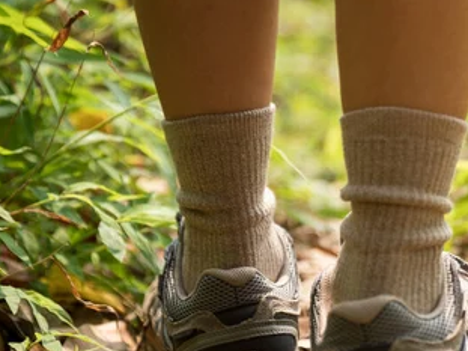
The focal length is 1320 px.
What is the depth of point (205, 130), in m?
0.872
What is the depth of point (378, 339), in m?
0.769
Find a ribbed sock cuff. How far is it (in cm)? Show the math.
Location: (396, 204)
Endpoints: (387, 293), (405, 109)
Span in the image = √((405 − 387)² + (293 − 109)²) = 185 px
Physical span ≈ 11.1 cm
Distance = focal length × physical span / span in the image = 1320 × 11.1 / 185 = 79.2 cm
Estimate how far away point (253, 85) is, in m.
0.884
